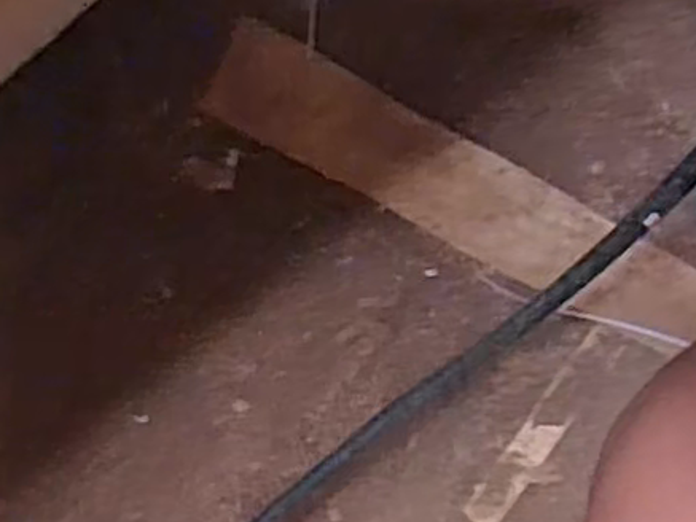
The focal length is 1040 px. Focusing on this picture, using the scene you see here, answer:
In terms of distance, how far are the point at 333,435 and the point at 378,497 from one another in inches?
1.63

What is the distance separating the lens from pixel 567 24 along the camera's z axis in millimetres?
468

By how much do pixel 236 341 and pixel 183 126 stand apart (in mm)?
102

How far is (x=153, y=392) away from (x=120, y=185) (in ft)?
0.319

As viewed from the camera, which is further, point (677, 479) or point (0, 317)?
point (0, 317)

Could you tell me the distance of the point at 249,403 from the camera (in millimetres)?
484

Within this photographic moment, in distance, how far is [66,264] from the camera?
462 millimetres

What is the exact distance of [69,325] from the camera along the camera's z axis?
1.536 feet

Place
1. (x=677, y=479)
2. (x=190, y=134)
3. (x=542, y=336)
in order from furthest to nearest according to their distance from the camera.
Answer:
(x=542, y=336)
(x=190, y=134)
(x=677, y=479)

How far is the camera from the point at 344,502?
0.503 m

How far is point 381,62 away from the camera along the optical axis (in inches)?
18.14

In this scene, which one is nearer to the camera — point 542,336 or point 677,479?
point 677,479

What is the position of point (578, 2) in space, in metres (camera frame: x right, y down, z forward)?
(0.098, -0.111, 0.465)

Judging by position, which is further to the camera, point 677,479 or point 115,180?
point 115,180

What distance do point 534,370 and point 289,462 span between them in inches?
4.91

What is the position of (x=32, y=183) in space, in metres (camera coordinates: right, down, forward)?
(-0.140, -0.034, 0.452)

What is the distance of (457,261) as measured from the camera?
1.613 ft

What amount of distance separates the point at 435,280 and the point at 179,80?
0.150 metres

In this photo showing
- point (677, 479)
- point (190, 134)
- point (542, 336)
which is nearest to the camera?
point (677, 479)

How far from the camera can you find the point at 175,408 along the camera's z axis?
0.480 m

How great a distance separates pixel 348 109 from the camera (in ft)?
1.520

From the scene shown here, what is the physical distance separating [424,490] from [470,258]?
0.382 feet

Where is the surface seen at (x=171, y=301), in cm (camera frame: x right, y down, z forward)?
(-8.1, 1.9, 47.1)
